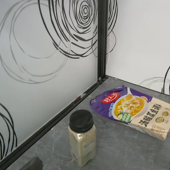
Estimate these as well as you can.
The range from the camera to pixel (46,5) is 34.9 centimetres.
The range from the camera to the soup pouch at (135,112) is 36.5 centimetres.
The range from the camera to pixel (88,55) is 54.0 centimetres.
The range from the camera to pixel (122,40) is 54.6 centimetres.
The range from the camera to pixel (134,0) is 45.8 centimetres.
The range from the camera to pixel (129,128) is 35.0 centimetres.
